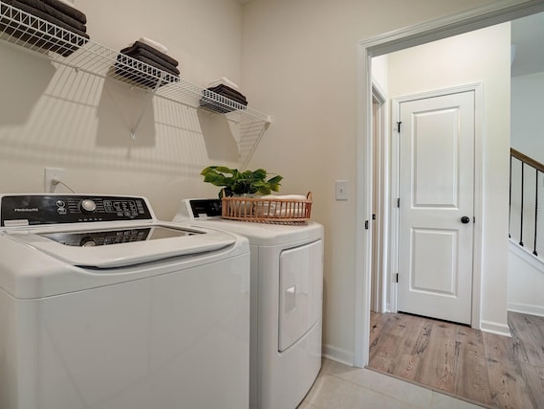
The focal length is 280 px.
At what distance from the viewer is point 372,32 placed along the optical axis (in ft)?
5.59

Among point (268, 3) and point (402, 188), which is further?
point (402, 188)

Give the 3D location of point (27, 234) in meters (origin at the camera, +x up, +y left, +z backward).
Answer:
(-0.09, 0.74, -0.85)

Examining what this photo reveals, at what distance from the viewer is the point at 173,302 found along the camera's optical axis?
0.72 metres

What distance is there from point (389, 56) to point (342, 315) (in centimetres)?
242

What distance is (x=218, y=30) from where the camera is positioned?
2054mm

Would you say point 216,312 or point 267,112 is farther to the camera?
point 267,112

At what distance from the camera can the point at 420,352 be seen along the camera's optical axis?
198 cm

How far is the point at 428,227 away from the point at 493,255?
50 cm

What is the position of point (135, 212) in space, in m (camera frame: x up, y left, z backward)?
(-0.04, 0.65, -1.34)

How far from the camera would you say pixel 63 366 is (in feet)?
1.75

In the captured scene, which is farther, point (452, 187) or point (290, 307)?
point (452, 187)

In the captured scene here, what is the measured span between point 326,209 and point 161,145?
1.10 meters

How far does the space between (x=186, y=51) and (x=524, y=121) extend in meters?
4.40

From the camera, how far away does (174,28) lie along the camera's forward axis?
5.67 ft

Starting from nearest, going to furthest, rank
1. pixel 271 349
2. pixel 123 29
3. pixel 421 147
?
pixel 271 349, pixel 123 29, pixel 421 147

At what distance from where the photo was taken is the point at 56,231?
944 millimetres

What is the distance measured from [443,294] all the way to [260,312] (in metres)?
2.07

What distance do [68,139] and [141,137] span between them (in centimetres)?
36

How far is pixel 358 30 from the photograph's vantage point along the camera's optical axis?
1.75 m

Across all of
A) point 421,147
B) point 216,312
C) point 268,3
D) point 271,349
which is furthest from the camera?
point 421,147

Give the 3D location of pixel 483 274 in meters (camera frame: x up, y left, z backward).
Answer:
(-0.57, -1.72, -2.34)

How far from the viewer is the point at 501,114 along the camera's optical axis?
2278 mm
